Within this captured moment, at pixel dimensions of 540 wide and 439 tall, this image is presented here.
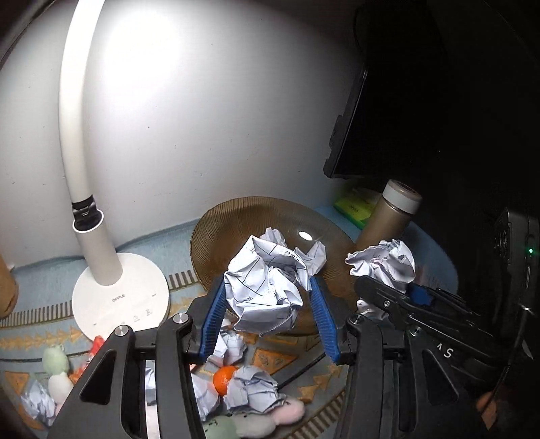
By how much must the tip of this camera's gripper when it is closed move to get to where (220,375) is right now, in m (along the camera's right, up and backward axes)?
(-0.050, -0.122, -0.043)

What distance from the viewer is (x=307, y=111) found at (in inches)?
13.76

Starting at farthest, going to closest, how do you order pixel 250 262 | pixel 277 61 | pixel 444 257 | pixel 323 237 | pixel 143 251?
1. pixel 444 257
2. pixel 323 237
3. pixel 143 251
4. pixel 277 61
5. pixel 250 262

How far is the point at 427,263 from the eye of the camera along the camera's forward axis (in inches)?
17.81

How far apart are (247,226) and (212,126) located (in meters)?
0.192

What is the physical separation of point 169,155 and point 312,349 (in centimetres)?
34.2

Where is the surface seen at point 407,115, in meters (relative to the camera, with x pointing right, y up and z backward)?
(0.273, 0.214, -0.294)

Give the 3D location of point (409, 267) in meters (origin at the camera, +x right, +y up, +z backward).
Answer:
(0.122, -0.036, -0.146)

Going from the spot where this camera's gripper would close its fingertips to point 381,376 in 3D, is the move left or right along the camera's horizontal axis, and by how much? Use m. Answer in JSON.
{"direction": "right", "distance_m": 0.035}

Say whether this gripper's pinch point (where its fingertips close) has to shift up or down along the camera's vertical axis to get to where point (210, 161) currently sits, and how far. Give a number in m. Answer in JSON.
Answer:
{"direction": "up", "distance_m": 0.137}

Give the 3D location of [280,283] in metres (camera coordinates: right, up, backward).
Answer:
(0.007, -0.031, -0.108)

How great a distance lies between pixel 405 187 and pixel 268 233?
0.239 metres

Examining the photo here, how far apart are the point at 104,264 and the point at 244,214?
10.16 inches

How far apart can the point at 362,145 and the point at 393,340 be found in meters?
0.328

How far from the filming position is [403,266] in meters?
0.147

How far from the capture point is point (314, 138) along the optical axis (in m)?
0.403

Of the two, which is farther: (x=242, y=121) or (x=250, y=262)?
(x=242, y=121)

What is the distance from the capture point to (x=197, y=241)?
284 millimetres

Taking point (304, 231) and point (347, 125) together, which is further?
point (304, 231)

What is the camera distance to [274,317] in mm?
101

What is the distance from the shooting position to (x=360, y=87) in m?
0.240

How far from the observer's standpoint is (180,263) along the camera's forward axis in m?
0.314

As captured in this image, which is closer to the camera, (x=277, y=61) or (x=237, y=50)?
(x=237, y=50)

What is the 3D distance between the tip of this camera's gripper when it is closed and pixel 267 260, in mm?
17

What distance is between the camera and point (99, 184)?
0.217 meters

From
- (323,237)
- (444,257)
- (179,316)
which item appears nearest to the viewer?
(179,316)

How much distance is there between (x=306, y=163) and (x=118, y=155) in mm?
368
